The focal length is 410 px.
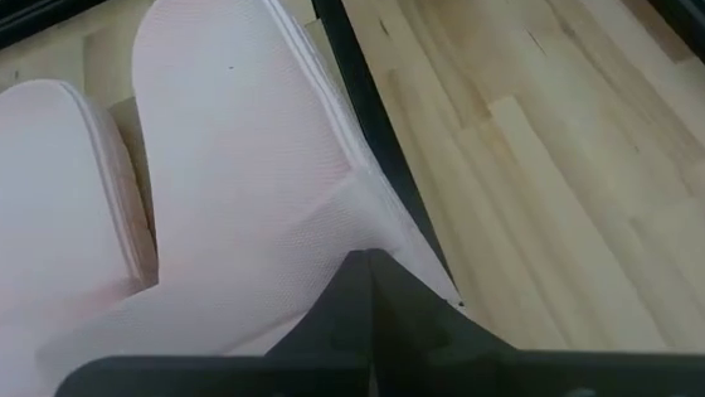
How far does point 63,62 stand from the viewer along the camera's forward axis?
347 millimetres

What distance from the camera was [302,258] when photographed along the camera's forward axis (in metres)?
0.125

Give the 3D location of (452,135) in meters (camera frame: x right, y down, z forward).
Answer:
(0.070, -0.044, 0.290)

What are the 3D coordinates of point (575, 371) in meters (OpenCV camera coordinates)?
(0.019, 0.015, 0.036)

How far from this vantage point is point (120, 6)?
13.90 inches

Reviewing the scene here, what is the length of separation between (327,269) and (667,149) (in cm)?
26.4

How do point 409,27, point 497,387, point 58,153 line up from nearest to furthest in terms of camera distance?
point 497,387 → point 58,153 → point 409,27

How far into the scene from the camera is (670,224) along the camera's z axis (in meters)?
0.263

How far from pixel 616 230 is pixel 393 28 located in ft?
0.684

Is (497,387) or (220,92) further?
(220,92)

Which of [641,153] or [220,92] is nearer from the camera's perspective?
[220,92]

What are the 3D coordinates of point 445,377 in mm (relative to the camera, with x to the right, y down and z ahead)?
(12, 23, 53)

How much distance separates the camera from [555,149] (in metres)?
0.280

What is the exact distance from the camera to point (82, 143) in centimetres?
22.3

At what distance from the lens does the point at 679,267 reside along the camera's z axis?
0.257 metres

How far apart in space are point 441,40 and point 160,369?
1.033ft

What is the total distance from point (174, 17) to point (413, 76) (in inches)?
6.90

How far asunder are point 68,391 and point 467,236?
0.852ft

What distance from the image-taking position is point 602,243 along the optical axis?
26.4 cm

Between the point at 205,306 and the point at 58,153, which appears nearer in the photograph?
the point at 205,306

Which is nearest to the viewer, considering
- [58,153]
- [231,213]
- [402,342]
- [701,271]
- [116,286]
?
[402,342]

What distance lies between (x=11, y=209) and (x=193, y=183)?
13.5 cm

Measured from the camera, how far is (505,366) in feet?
0.128
